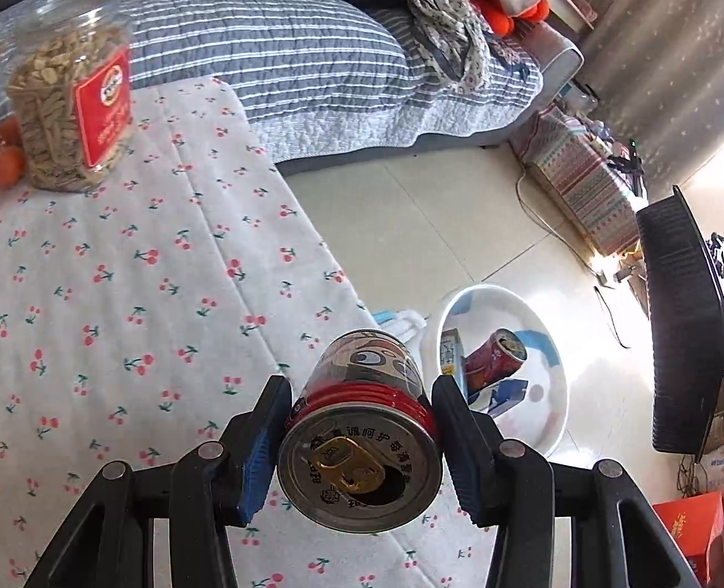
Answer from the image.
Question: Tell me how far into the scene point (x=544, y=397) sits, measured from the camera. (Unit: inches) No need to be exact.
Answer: 13 inches

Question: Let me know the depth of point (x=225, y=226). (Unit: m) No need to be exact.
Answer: 0.24 metres

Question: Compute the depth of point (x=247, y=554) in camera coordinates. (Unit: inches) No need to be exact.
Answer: 6 inches

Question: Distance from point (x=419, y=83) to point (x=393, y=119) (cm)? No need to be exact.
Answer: 9 centimetres

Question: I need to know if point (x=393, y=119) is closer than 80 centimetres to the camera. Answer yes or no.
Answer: Yes

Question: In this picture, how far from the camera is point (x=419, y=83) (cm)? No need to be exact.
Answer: 53 centimetres

